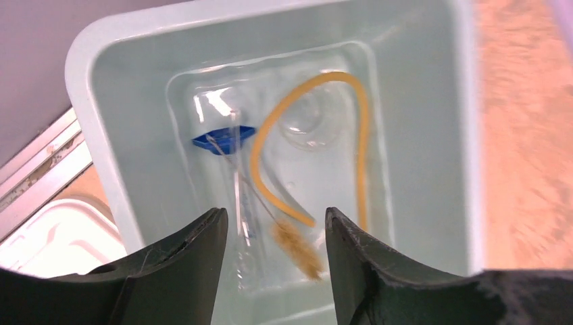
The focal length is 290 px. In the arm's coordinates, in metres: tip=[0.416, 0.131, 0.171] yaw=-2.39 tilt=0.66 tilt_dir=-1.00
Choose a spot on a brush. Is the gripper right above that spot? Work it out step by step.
Brush: at (299, 250)
Spot straight below the gripper: (261, 161)
Error right in the picture ~ 0.041 m
Error up in the picture ~ -0.094 m
Picture right, in the arm's axes = (cos(yaw), sin(yaw)) = (cos(-2.39), sin(-2.39)) = (-0.731, -0.683)
Picture up, in the arm's axes = (-sin(yaw), cos(yaw)) = (0.683, -0.731)
Move = error right * picture right + error up * picture up = 0.041 * (-0.731, -0.683) + (-0.094) * (0.683, -0.731) = (-0.094, 0.041) m
New position = tip + move = (0.416, 0.131) + (-0.094, 0.041) = (0.322, 0.172) m
Length of the move = sqrt((-0.094)**2 + 0.041**2) = 0.103 m
Lined up (within 0.02 m)? 0.103 >= 0.02, so no
